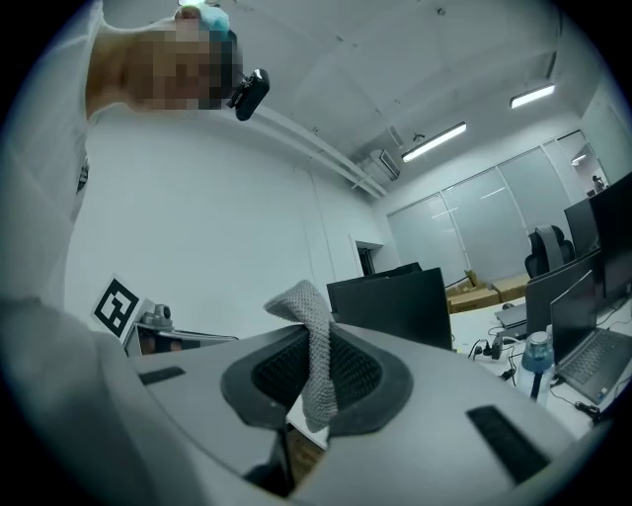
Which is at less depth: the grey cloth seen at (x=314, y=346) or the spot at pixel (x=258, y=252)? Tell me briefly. The grey cloth seen at (x=314, y=346).
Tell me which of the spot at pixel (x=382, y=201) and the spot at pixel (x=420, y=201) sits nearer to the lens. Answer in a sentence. The spot at pixel (x=420, y=201) is nearer.
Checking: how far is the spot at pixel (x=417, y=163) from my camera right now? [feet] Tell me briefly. About 8.4 feet.
